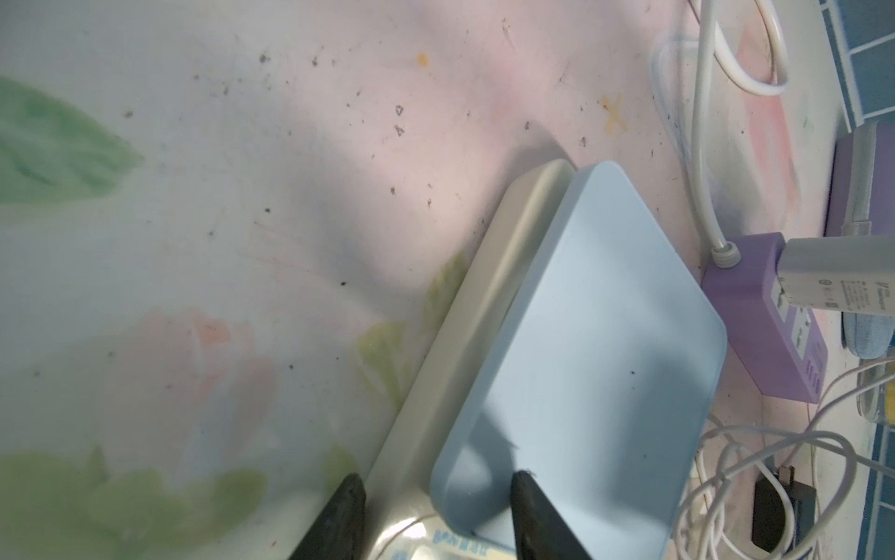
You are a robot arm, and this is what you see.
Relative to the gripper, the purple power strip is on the right.
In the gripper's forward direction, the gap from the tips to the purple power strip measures 11.4 centimetres.
